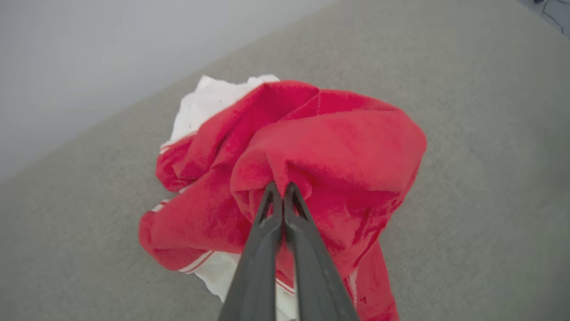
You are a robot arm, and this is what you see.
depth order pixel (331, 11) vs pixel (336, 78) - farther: pixel (331, 11)
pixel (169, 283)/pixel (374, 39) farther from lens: pixel (374, 39)
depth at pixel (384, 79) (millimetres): 284
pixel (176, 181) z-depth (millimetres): 226
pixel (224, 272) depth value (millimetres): 202
